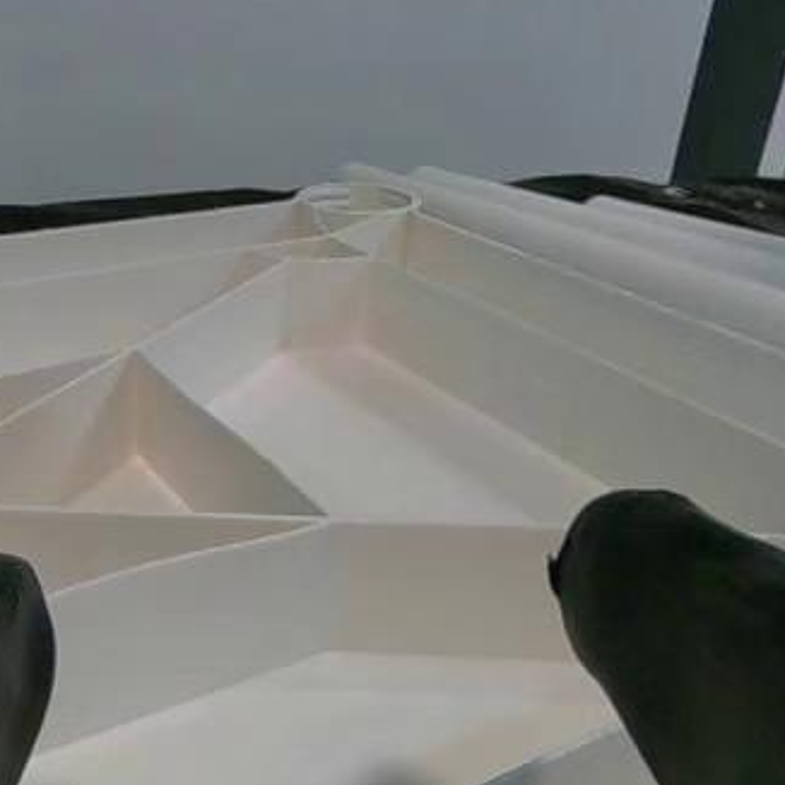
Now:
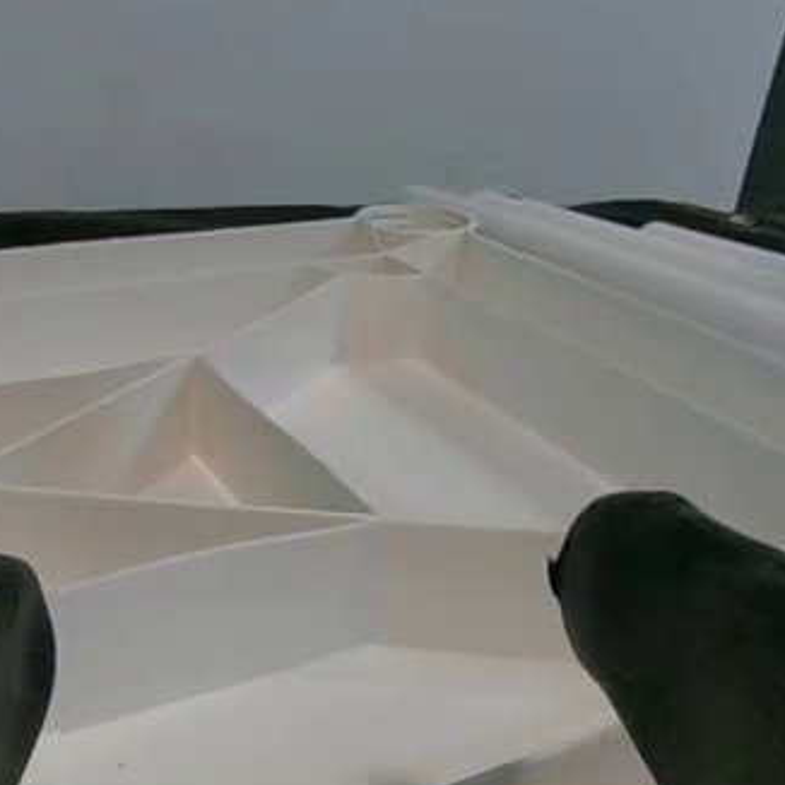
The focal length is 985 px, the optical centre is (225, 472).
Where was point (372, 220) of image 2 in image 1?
[312, 201]
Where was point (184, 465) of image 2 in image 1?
[127, 469]
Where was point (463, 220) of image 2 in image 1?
[405, 199]
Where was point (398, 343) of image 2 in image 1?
[344, 329]
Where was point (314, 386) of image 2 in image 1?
[260, 377]
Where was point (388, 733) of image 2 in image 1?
[354, 745]
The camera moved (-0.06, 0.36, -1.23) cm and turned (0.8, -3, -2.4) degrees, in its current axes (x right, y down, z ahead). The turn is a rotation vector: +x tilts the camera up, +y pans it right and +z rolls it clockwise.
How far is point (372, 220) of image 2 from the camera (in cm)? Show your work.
In image 1: (312, 201)
Lens distortion: small
Corrected for the turn = (312, 201) rotated by (-0.8, 3, 2.4) degrees = (375, 219)
Parallax in x = 375 − 372 = 3 px, too small to triangulate
Estimated depth ≈ 41.6 cm
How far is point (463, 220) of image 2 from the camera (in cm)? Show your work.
In image 1: (405, 199)
Lens distortion: small
Corrected for the turn = (405, 199) rotated by (-0.8, 3, 2.4) degrees = (469, 220)
Parallax in x = 469 − 463 = 6 px, too small to triangulate
Estimated depth ≈ 42.1 cm
